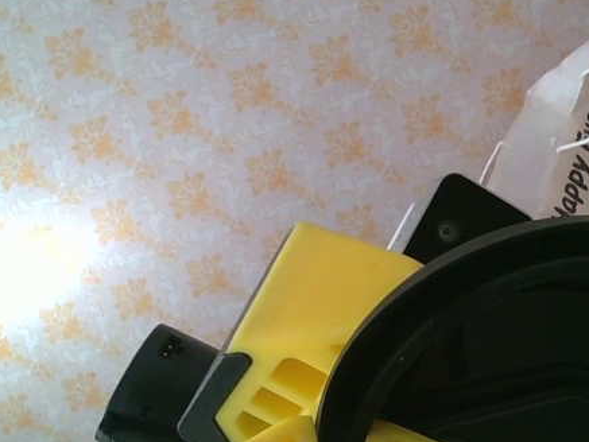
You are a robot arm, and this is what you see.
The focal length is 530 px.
Q: Point (24, 43) — depth?
(A) 61.0 centimeters
(B) 129.8 centimeters
A: A
Q: Point (197, 328) and point (163, 383): which of them is farther from the lens?
(A) point (197, 328)
(B) point (163, 383)
A: A
Q: distance camera point (183, 37)
(A) 105.2 centimeters
(B) 185.4 centimeters
(C) 59.7 centimeters
(D) 326.9 centimeters
A: C
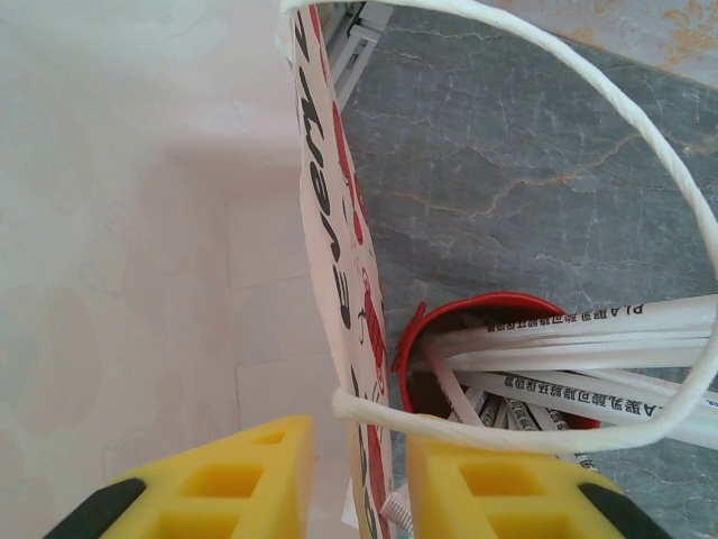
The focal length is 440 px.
Q: Point (443, 365) — depth?
(A) 15.9 centimeters
(B) 26.4 centimeters
A: B
Q: Point (495, 100) and point (473, 385): which of them is farther from the lens?
(A) point (473, 385)
(B) point (495, 100)
A: B
Q: distance camera point (552, 211)
(A) 69.4 centimeters
(B) 34.2 centimeters
(C) 48.7 centimeters
(D) 98.8 centimeters
A: B
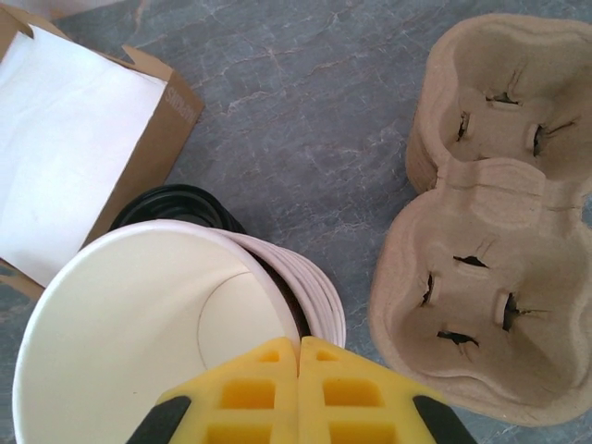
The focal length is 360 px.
Q: Point (451, 215) — depth?
(A) 19.8 centimeters
(B) 11.2 centimeters
A: A
Q: Point (147, 386) and point (132, 211): which of them is farther from the lens?
(A) point (147, 386)
(B) point (132, 211)
A: B
Q: distance camera point (150, 391)
(A) 13.9 centimeters
(B) 3.9 centimeters
(C) 7.3 centimeters
A: A
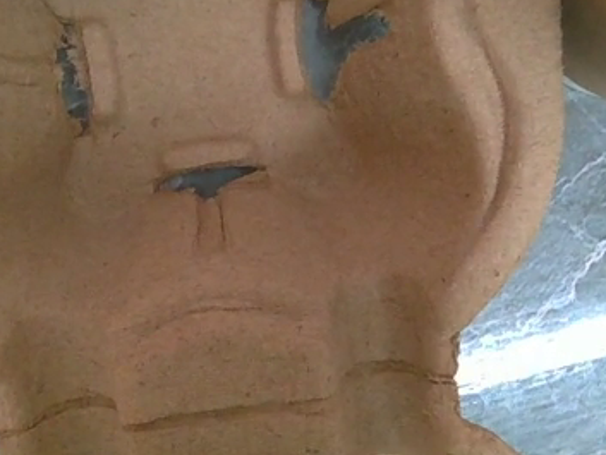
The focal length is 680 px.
Q: Point (50, 112) — depth?
(A) 12.0 centimeters
(B) 23.4 centimeters
A: A
Q: Point (430, 270) and point (339, 126): which of them is farther from the lens?
(A) point (339, 126)
(B) point (430, 270)
A: A
Q: distance camera point (433, 378)
(A) 6.5 centimeters
(B) 10.1 centimeters
A: B
